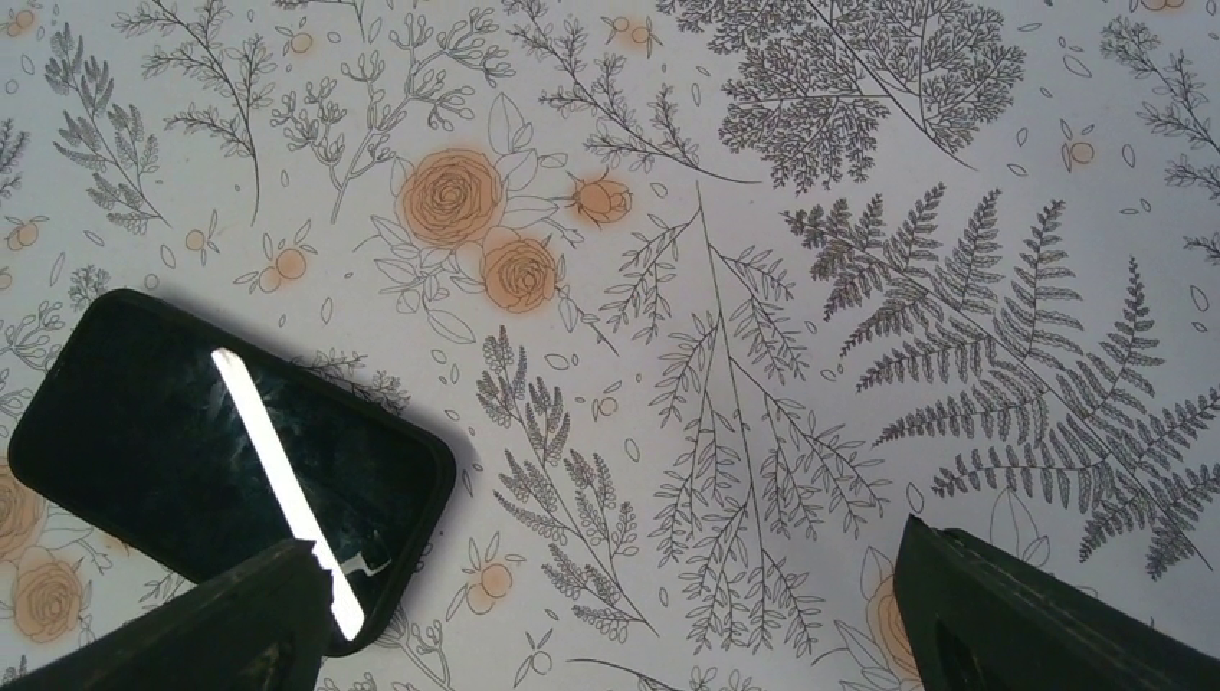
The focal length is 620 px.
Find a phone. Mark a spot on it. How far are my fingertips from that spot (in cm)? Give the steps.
Where the fingertips would meet: pixel (625, 571), depth ≈ 9.5 cm
Phone: pixel (209, 452), depth ≈ 20.8 cm
Forward = object depth - fingertip depth = 20.8 - 9.5 = 11.3 cm
Right of the fingertips ≈ -13.9 cm
Down from the fingertips ≈ 0.1 cm
Straight-line distance = sqrt(forward^2 + right^2 + down^2) = sqrt(11.3^2 + (-13.9)^2 + 0.1^2) = 17.9 cm
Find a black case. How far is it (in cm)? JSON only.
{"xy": [137, 301], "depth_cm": 22.1}
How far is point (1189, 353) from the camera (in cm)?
19.1
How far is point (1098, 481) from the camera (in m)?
0.19
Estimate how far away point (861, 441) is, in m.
0.20
